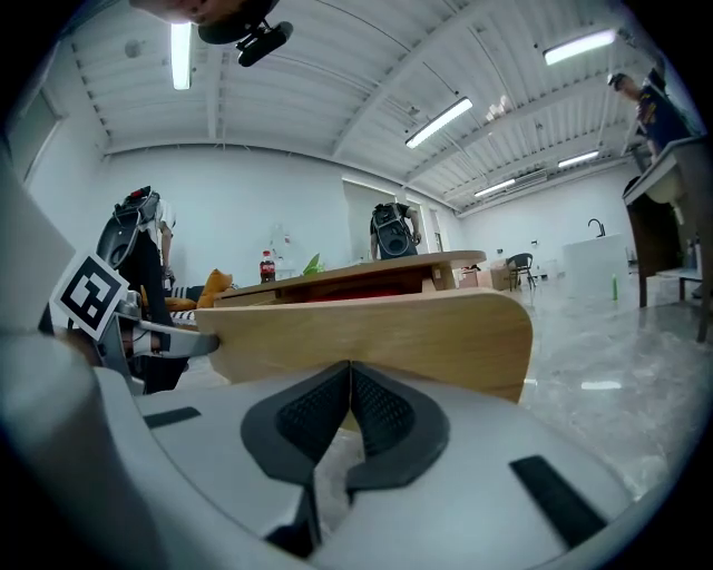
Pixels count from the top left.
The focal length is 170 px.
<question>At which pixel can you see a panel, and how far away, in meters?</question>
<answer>(380, 333), 0.08 metres</answer>
